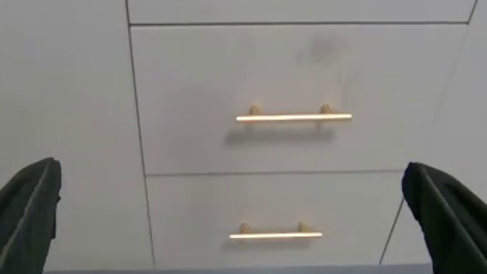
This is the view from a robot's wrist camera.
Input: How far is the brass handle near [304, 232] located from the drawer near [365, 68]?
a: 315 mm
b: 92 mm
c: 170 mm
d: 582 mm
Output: a
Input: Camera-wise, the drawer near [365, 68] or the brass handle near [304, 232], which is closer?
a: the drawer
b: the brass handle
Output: a
